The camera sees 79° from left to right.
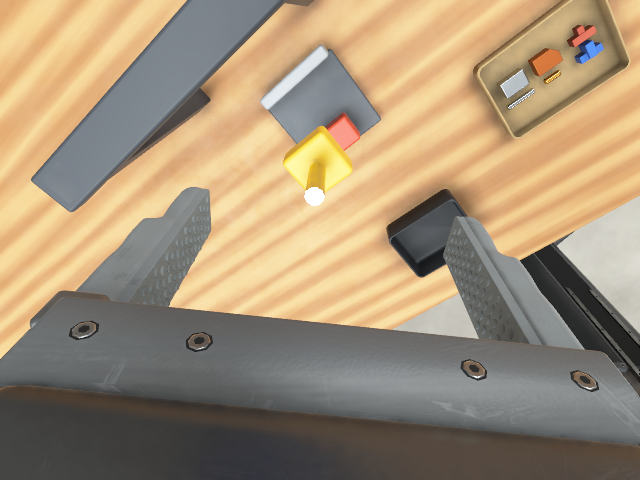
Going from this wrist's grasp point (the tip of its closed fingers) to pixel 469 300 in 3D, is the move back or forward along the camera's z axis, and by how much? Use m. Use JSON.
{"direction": "back", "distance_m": 0.027}

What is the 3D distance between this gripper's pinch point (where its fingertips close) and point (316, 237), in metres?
0.508

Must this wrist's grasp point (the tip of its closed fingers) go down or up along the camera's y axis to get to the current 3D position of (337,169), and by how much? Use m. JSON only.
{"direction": "up", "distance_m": 0.059}

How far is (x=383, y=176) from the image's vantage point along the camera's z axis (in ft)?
2.002

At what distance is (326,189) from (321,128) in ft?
0.186

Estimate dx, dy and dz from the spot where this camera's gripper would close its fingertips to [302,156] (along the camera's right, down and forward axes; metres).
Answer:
(-0.021, -0.070, 0.192)

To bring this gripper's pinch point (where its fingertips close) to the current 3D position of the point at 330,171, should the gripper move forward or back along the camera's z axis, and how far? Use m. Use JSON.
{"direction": "forward", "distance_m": 0.199}

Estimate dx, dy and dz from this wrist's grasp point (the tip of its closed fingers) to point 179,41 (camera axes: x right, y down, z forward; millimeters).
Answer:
(-89, -113, 70)

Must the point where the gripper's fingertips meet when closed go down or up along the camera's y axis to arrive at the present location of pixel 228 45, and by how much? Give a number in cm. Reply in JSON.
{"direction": "up", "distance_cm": 11.0}

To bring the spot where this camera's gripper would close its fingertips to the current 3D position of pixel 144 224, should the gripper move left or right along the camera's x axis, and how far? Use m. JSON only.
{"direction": "left", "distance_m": 0.062}

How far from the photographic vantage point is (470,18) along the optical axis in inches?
19.58

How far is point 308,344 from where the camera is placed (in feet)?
0.237

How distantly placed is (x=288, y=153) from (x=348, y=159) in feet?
0.190

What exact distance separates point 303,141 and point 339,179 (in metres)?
0.049

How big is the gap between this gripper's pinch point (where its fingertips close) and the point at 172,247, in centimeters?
6.6

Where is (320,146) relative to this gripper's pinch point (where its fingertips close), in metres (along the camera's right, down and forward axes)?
(-0.004, -0.078, 0.187)

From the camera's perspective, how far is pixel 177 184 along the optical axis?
0.629 m

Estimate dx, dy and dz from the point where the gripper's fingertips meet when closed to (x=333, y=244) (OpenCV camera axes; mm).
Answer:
(19, 15, 514)

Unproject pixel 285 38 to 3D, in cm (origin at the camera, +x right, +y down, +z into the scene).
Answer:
(-4.6, -26.9, 51.6)

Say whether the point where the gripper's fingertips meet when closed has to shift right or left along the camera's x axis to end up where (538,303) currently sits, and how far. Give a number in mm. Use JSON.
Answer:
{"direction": "right", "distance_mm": 59}
